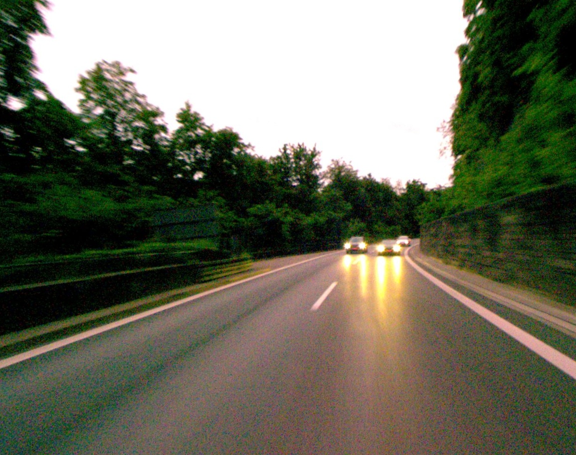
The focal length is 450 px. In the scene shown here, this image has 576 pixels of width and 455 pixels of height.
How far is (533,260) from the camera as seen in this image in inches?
406

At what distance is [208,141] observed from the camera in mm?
68180

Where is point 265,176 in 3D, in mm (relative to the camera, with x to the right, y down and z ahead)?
(-3320, -8369, 77548)

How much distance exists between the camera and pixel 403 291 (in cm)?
1326

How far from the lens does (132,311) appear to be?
35.0ft

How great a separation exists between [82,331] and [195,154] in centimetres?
6143

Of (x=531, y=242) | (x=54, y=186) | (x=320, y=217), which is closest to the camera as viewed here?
(x=531, y=242)

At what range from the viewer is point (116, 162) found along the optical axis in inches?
2068

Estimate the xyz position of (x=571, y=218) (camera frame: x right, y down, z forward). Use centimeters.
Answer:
(562, -19, 833)

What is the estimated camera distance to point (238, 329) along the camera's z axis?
861 centimetres

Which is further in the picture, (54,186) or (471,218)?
(54,186)

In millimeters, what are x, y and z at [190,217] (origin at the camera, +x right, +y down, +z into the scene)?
(-4616, -473, 23254)

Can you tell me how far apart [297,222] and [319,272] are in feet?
146

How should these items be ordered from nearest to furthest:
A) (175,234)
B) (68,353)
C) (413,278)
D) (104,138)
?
1. (68,353)
2. (413,278)
3. (175,234)
4. (104,138)

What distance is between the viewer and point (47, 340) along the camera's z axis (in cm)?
790

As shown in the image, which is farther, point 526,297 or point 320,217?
point 320,217

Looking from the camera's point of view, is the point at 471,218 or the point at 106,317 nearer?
the point at 106,317

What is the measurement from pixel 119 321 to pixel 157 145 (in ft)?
166

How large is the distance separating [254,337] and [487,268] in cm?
987

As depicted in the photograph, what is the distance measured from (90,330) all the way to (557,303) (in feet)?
30.3

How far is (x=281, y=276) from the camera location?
20.0m

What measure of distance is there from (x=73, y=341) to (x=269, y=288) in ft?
26.7

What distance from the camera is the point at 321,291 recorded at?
14.2 metres
